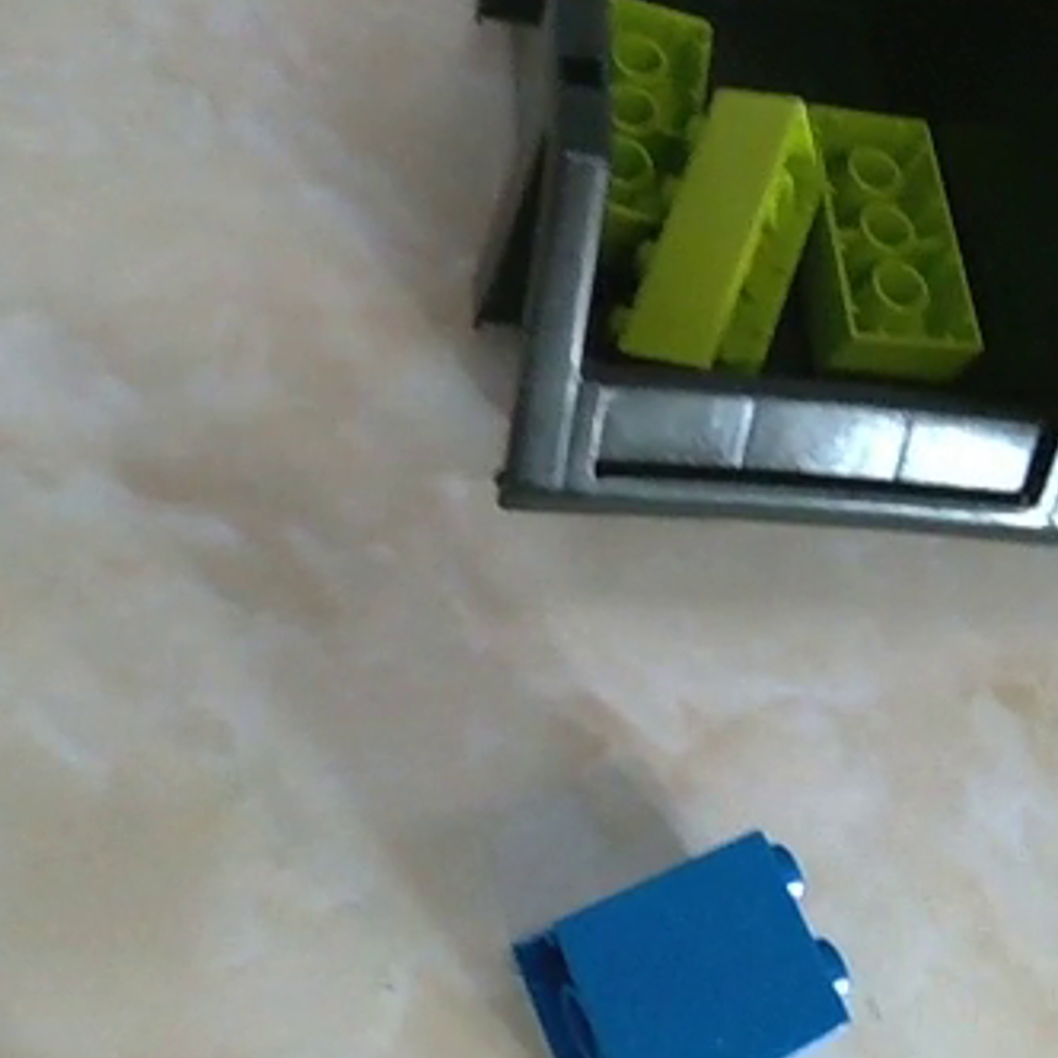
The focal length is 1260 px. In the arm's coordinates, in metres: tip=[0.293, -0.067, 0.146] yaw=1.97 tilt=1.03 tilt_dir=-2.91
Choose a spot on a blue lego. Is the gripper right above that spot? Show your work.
Blue lego: at (686, 983)
Spot straight below the gripper: (339, 1020)
Offset right in the picture ≈ 0.048 m
Offset up in the picture ≈ 0.004 m
Picture right, in the arm's axes = (cos(yaw), sin(yaw)) = (cos(1.97), sin(1.97)) = (-0.389, 0.921)
Picture up, in the arm's axes = (-sin(yaw), cos(yaw)) = (-0.921, -0.389)
Move = offset right * picture right + offset up * picture up = 0.048 * (-0.389, 0.921) + 0.004 * (-0.921, -0.389) = (-0.022, 0.043) m
New position = tip + move = (0.293, -0.067) + (-0.022, 0.043) = (0.271, -0.024) m
Length of the move = sqrt((-0.022)^2 + 0.043^2) = 0.048 m
Lined up (within 0.02 m)? 0.048 >= 0.02, so no
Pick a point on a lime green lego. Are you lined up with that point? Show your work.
Lime green lego: at (884, 272)
Spot straight below the gripper: (339, 1020)
Offset right in the picture ≈ 0.104 m
Offset up in the picture ≈ 0.151 m
Picture right, in the arm's axes = (cos(yaw), sin(yaw)) = (cos(1.97), sin(1.97)) = (-0.389, 0.921)
Picture up, in the arm's axes = (-sin(yaw), cos(yaw)) = (-0.921, -0.389)
Move = offset right * picture right + offset up * picture up = 0.104 * (-0.389, 0.921) + 0.151 * (-0.921, -0.389) = (-0.180, 0.037) m
New position = tip + move = (0.293, -0.067) + (-0.180, 0.037) = (0.113, -0.030) m
Length of the move = sqrt((-0.180)^2 + 0.037^2) = 0.184 m
Lined up (within 0.02 m)? 0.184 >= 0.02, so no
